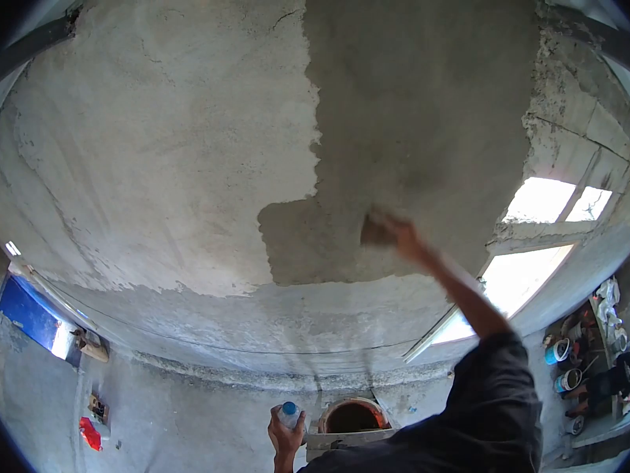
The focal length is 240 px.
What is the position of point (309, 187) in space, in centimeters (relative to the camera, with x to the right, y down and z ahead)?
(-1.3, -11.4, 56.2)

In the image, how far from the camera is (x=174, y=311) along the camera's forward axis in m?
1.138

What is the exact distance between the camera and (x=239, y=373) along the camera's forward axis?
231.1 centimetres

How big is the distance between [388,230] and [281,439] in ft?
1.729

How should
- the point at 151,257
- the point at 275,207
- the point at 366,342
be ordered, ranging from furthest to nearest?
the point at 366,342 → the point at 151,257 → the point at 275,207

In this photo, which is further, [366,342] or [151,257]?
[366,342]

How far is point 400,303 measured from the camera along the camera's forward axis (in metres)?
1.016

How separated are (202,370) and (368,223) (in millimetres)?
2759

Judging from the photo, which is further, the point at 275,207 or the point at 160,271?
the point at 160,271

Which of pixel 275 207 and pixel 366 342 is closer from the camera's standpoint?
pixel 275 207

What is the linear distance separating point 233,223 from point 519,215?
3.268ft

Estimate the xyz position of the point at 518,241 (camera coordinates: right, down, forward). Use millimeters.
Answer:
(818, 22, 721)

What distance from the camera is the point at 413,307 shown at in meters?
1.067

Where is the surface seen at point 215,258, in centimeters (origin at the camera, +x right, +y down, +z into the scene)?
(-32.9, 7.1, 75.8)

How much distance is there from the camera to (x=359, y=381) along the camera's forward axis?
7.253 feet

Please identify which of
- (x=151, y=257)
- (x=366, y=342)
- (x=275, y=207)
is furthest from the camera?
(x=366, y=342)

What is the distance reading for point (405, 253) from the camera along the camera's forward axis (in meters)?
0.448

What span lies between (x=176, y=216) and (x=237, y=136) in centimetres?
32.9

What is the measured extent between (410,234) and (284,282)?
555 millimetres

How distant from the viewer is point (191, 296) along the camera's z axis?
0.975 metres

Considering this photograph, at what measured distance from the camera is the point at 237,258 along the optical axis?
76.4 centimetres

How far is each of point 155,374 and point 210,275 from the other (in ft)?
8.224

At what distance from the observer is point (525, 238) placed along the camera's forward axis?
0.701 meters
